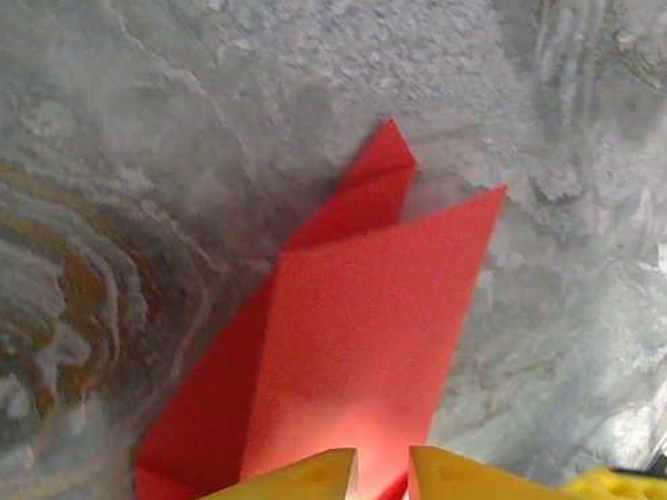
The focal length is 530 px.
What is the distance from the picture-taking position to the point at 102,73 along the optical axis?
0.089 metres

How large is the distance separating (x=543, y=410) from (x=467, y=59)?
17.3 centimetres

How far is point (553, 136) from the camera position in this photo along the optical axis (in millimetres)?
186

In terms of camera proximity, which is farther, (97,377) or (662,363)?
(662,363)

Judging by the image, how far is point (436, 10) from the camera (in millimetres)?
134

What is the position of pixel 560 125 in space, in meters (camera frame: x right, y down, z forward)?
(0.082, -0.045, 0.187)

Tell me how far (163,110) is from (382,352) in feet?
0.272

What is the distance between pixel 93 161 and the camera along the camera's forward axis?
0.300ft

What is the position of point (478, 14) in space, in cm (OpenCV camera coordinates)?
(4.0, -6.4, 14.4)

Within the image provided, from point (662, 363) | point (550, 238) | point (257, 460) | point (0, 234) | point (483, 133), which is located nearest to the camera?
point (0, 234)

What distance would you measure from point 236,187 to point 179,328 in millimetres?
31

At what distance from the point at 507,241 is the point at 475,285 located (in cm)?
2.1

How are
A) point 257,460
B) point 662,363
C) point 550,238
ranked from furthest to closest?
point 662,363, point 550,238, point 257,460

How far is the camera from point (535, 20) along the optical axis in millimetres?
162

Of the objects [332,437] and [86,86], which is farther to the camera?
[332,437]

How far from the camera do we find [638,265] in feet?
0.912

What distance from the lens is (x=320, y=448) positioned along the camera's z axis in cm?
13.5

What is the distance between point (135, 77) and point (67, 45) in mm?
11

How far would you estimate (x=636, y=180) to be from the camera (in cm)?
24.7

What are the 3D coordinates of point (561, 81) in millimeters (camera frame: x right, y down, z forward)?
(79, -59, 180)

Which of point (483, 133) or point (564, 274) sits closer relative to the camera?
point (483, 133)

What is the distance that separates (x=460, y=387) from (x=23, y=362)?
14.0 centimetres

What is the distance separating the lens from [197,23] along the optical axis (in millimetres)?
97
